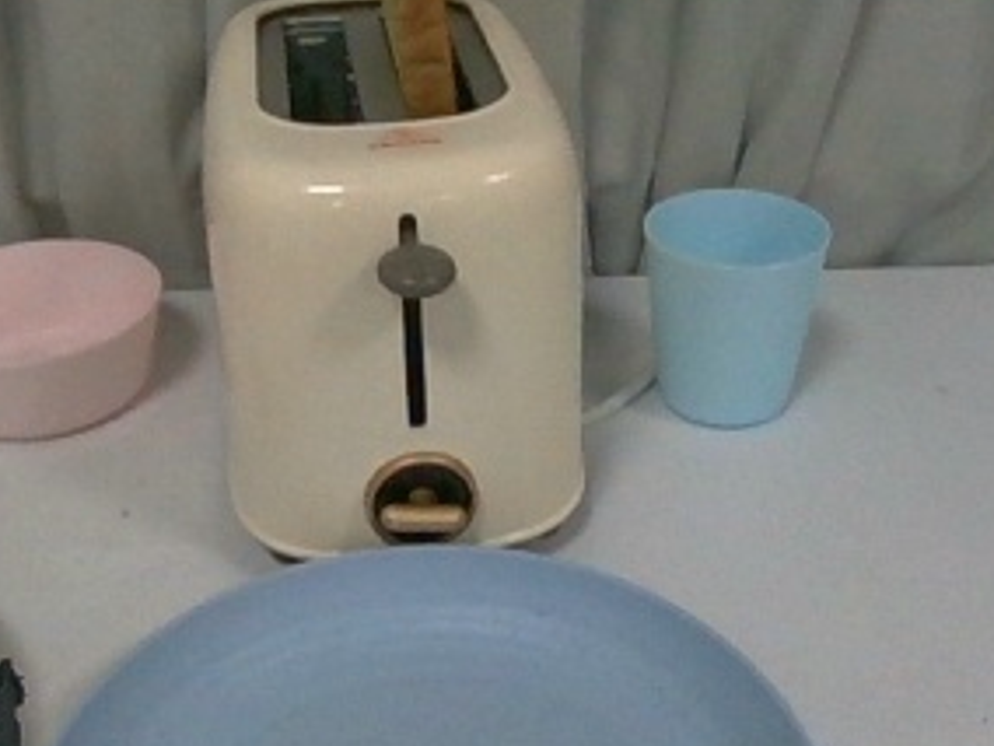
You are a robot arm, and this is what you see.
depth check: the blue cup vs the cream toaster, which is farther
=> The blue cup.
Edge to edge, how wide is the blue cup?
=> 6.6 cm.
Any idea how far the cream toaster at (397, 260) is from the blue cup at (747, 285)?
=> 19.3 cm.
